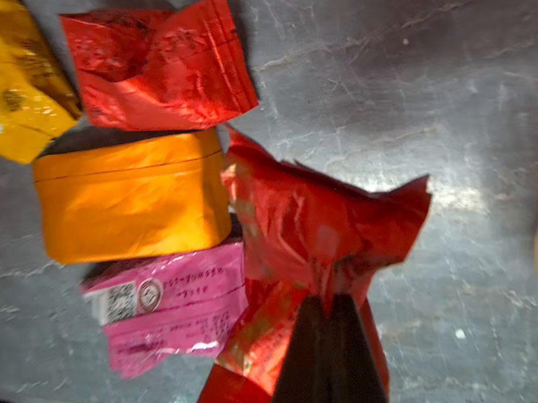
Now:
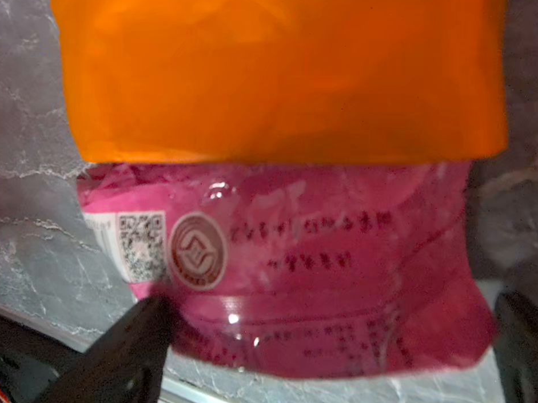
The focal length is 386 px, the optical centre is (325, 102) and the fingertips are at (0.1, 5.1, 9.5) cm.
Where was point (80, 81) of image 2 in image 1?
[60, 230]
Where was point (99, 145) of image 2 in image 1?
[69, 256]
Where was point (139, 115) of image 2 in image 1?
[89, 242]
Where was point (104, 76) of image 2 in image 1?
[72, 227]
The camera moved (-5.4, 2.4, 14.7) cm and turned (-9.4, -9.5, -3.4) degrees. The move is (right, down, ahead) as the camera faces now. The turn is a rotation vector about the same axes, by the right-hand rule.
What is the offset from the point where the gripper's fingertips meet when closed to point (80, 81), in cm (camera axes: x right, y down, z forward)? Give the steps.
Match in image 1: (60, 230)
Lens distortion: small, but non-square pixels can throw off triangulation
Depth by eye: about 8.3 cm
Right of the camera = (x - centre x) * depth / focal length = (80 - 325) * 8.3 / 386 = -5.3 cm
Down from the camera = (y - centre y) * depth / focal length = (81 - 102) * 8.3 / 386 = -0.5 cm
Offset = (right, down, depth) - fingertips = (-5.3, -0.5, 8.3) - (0.1, 5.1, 9.5) = (-5.4, -5.6, -1.2) cm
Would the fingertips close on that exact spot? no
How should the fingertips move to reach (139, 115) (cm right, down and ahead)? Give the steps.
Match in image 1: (89, 242)
Lens distortion: small, but non-square pixels can throw off triangulation
Depth by eye: about 7.7 cm
Right of the camera = (x - centre x) * depth / focal length = (139 - 325) * 7.7 / 386 = -3.7 cm
Down from the camera = (y - centre y) * depth / focal length = (115 - 102) * 7.7 / 386 = 0.3 cm
Offset = (right, down, depth) - fingertips = (-3.7, 0.3, 7.7) - (0.1, 5.1, 9.5) = (-3.8, -4.8, -1.8) cm
Would the fingertips close on that exact spot? no
